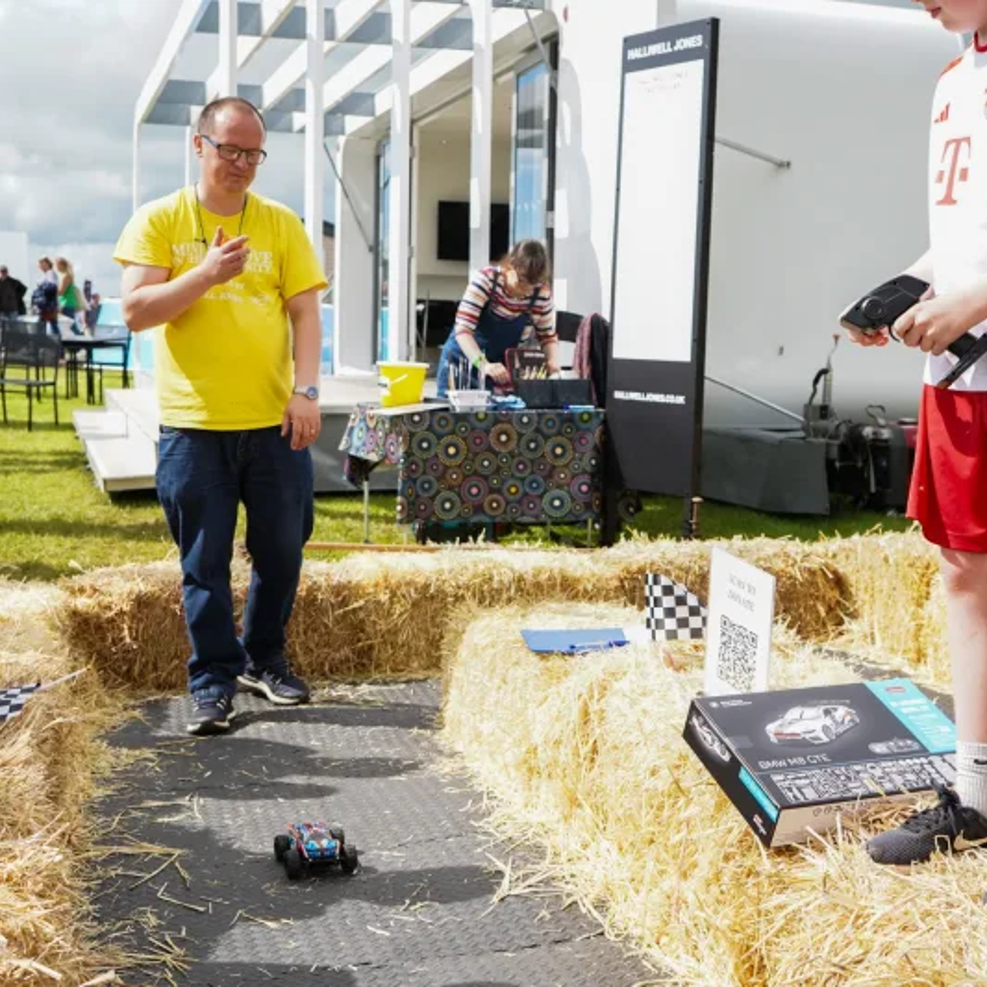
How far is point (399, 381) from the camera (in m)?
6.62
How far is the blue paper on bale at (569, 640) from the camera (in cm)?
365.0
